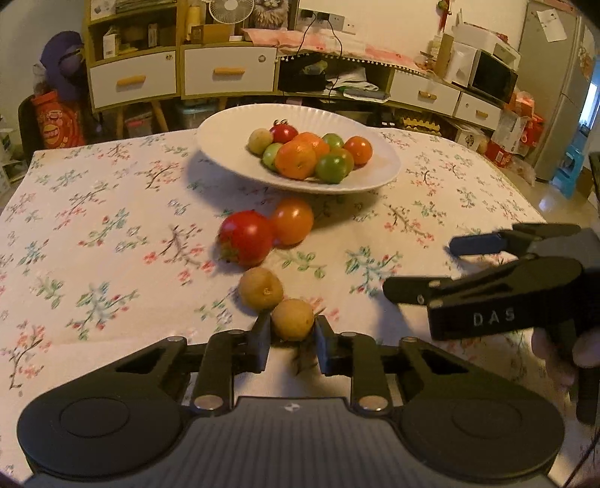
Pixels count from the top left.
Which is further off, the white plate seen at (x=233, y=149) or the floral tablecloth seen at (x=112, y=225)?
The white plate.
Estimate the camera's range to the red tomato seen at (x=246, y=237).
7.0 inches.
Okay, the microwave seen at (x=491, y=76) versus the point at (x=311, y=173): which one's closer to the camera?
The point at (x=311, y=173).
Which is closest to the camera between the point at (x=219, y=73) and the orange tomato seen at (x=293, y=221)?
The orange tomato seen at (x=293, y=221).
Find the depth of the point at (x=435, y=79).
41.1 inches.
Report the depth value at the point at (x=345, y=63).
39.3 inches.
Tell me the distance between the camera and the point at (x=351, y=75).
40.9 inches.
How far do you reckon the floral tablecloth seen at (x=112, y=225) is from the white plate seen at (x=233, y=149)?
5.4 inches.
